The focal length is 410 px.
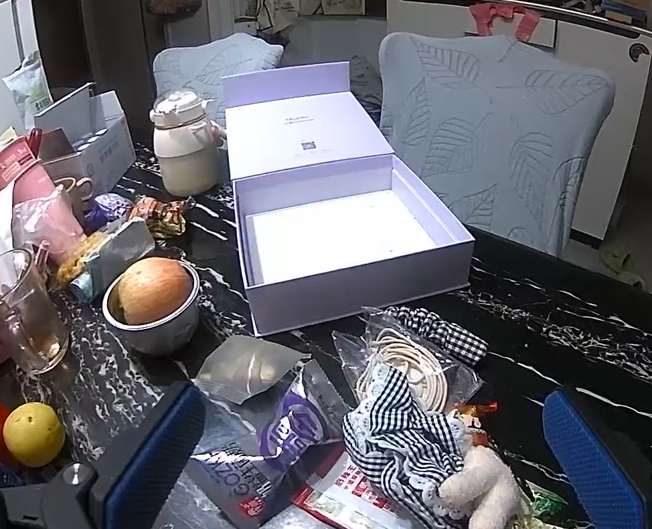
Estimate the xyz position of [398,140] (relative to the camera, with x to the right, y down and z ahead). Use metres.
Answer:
(0.137, -0.239, 0.757)

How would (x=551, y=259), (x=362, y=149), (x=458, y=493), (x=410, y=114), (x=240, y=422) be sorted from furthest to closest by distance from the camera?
(x=410, y=114)
(x=362, y=149)
(x=551, y=259)
(x=240, y=422)
(x=458, y=493)

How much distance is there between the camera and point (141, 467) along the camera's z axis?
0.075 meters

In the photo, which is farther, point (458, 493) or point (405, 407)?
point (405, 407)

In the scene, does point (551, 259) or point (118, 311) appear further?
point (551, 259)

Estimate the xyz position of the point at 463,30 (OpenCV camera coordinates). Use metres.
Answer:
(0.542, -0.972, 1.427)

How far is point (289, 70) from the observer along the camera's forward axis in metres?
0.642

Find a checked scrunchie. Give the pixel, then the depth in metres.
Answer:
(438, 332), 0.332 metres

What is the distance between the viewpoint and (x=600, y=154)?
1345 millimetres

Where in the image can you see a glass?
(17, 313)

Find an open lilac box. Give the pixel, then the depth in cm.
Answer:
[352,242], 47.9 cm

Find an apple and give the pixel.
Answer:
(150, 299)

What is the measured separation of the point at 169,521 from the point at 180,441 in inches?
8.47

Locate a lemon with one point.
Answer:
[32,433]

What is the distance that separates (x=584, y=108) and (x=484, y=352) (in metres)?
0.491

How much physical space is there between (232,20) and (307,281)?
78.71 inches

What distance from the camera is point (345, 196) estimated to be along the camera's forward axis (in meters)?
0.561

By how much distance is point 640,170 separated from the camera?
1.940 m

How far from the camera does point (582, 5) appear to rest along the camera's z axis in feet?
3.631

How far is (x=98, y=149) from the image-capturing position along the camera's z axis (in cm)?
61.9

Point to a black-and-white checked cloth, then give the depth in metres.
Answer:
[442, 460], 0.208 metres

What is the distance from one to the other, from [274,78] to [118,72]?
3.197m

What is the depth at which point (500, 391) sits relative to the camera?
30.6 centimetres
